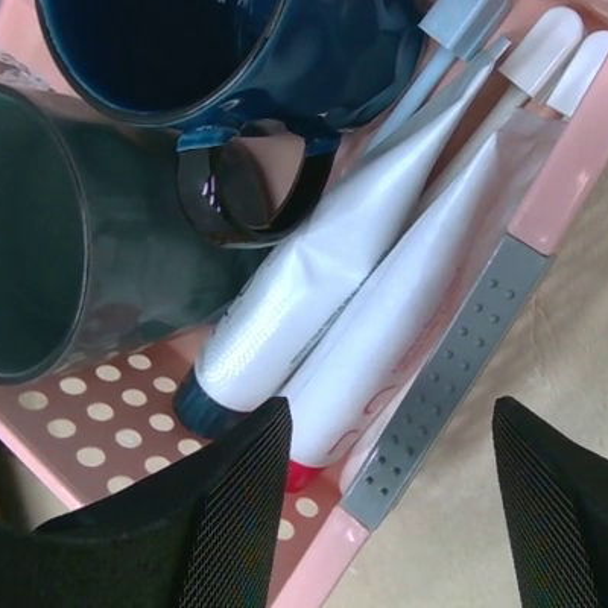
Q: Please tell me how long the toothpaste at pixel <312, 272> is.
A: The physical length of the toothpaste at pixel <312, 272> comes to roughly 16.5 cm.
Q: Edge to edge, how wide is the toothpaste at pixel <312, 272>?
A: The physical width of the toothpaste at pixel <312, 272> comes out to 2.5 cm.
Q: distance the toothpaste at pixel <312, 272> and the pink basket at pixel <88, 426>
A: The estimated distance from the pink basket at pixel <88, 426> to the toothpaste at pixel <312, 272> is 9.5 cm.
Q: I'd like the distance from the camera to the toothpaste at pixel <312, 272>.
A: Measured from the camera, the toothpaste at pixel <312, 272> is 20.8 cm away.
